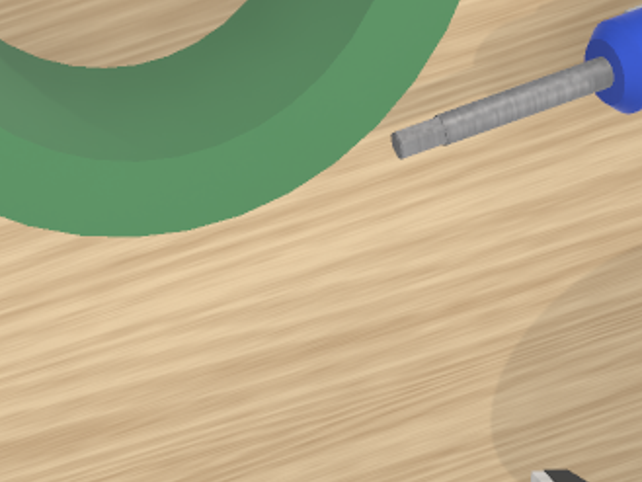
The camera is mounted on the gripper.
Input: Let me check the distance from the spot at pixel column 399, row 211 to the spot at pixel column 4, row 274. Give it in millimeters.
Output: 94mm.
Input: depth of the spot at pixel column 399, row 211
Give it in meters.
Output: 0.217m.
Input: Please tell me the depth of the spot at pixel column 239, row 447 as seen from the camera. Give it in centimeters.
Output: 23.8cm.
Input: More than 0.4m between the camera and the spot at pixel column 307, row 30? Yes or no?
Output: No.
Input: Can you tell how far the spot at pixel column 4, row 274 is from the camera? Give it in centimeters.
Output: 19.1cm.
